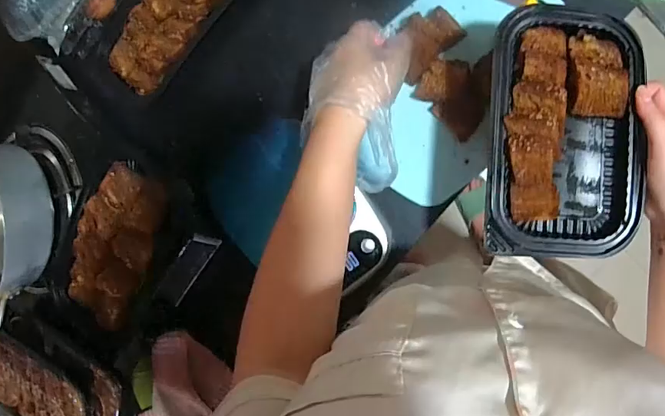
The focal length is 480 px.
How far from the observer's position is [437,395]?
0.693 ft

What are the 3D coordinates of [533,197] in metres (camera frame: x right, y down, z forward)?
(0.167, -0.011, 0.373)

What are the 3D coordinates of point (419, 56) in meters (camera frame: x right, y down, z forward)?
(0.084, -0.158, 0.469)

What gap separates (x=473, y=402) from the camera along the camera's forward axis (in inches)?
8.28

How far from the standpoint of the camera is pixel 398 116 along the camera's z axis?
510mm

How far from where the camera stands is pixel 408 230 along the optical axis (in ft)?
1.70

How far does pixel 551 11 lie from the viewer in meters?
0.35

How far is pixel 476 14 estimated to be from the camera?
1.556 ft

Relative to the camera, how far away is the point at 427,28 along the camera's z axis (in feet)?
1.52

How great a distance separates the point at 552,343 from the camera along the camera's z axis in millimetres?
236

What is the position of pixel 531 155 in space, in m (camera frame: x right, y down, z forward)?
(0.160, -0.046, 0.361)

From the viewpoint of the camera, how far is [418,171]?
507 mm
